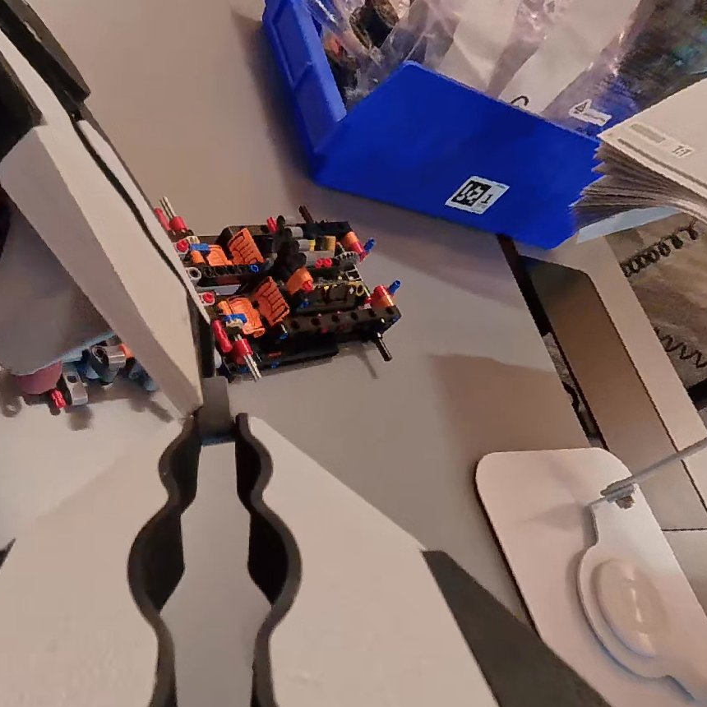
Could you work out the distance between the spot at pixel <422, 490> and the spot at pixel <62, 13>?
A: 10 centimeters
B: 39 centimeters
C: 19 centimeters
B
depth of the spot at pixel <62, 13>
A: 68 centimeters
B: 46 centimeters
B
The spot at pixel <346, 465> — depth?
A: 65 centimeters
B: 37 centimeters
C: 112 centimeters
B
